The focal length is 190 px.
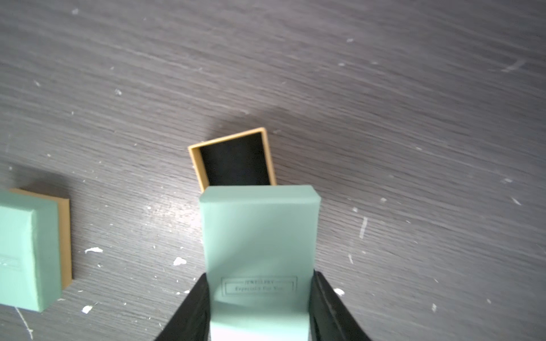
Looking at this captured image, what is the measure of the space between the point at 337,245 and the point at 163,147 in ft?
0.505

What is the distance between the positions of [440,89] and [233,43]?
14.2 cm

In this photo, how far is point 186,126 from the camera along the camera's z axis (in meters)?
0.142

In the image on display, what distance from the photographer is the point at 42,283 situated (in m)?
0.144

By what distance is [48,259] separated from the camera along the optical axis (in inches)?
5.76

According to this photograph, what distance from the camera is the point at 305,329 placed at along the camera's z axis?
0.278ft

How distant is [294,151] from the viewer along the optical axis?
0.462 ft

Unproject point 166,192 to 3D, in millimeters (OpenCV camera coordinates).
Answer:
(-78, 15, 153)

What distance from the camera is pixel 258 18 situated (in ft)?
0.413

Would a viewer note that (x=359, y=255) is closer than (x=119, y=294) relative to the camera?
Yes

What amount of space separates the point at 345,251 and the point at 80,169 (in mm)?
222

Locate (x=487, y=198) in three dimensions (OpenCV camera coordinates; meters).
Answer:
(0.163, 0.018, 0.139)

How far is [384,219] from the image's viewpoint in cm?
14.7

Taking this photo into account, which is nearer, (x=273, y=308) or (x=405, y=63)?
(x=273, y=308)

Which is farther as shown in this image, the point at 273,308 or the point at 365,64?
the point at 365,64

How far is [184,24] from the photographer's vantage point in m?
0.129

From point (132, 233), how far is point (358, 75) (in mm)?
210

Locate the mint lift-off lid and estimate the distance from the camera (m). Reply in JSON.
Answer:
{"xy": [260, 233], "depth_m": 0.078}
